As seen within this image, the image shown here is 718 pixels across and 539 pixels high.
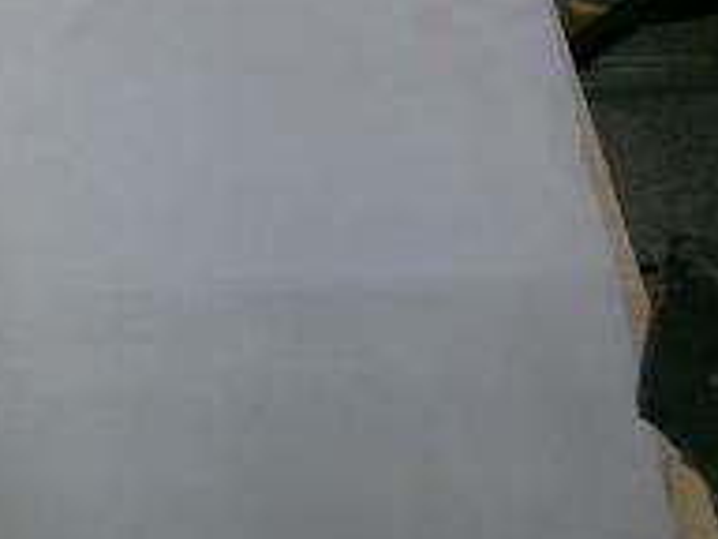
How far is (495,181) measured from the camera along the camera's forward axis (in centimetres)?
18.8

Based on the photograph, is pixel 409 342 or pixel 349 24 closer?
pixel 409 342

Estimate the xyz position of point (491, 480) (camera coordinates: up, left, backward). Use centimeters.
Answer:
(-3.4, -2.1, -13.9)

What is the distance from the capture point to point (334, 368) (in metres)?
0.153

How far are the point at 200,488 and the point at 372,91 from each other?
11.5 cm

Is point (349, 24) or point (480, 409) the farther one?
point (349, 24)

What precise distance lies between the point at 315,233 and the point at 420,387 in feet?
0.141

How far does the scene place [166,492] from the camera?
0.135m

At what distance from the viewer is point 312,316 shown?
0.528 feet

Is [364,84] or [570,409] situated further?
[364,84]

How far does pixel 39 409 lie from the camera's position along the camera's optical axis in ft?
0.473

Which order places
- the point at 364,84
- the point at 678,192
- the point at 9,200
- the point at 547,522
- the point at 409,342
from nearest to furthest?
the point at 547,522
the point at 409,342
the point at 9,200
the point at 364,84
the point at 678,192

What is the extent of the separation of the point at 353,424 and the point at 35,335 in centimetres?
6.5

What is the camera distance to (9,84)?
0.695 feet

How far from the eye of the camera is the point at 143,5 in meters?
0.240

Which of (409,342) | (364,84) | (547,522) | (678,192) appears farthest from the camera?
(678,192)

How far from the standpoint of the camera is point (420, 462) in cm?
14.1

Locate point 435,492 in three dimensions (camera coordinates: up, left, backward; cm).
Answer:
(-3.6, -1.2, -13.8)

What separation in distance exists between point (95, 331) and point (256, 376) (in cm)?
3.4

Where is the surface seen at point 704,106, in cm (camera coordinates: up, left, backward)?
(24.1, -49.9, -127.5)

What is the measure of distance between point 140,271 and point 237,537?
0.203ft

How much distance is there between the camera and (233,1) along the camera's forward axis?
0.789 feet

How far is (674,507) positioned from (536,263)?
2.07 inches
